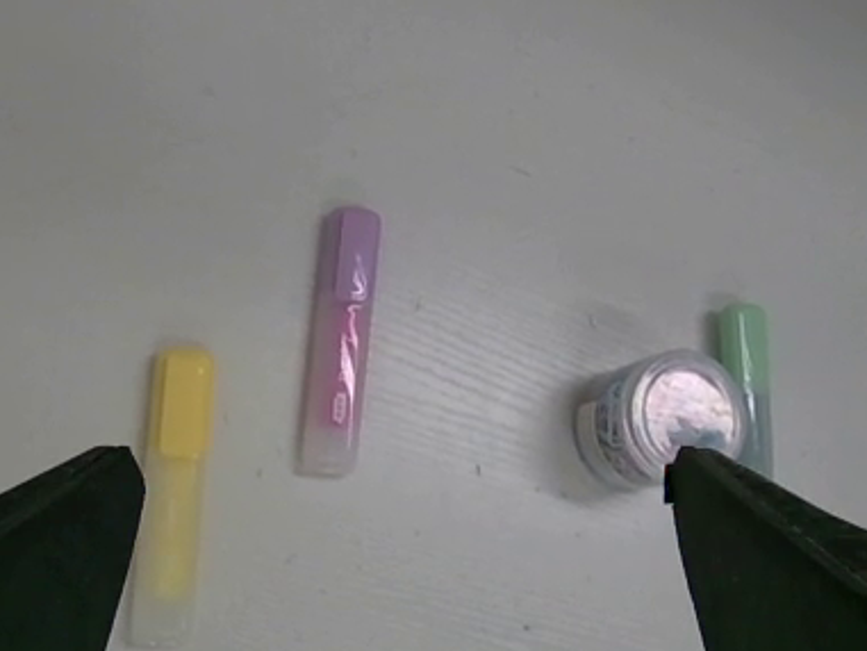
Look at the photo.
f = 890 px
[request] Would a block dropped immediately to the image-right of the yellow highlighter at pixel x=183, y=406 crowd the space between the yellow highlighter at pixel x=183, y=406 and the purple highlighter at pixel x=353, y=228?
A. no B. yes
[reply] B
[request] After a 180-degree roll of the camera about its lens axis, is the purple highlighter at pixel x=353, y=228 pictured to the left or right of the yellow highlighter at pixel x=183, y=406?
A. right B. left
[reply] B
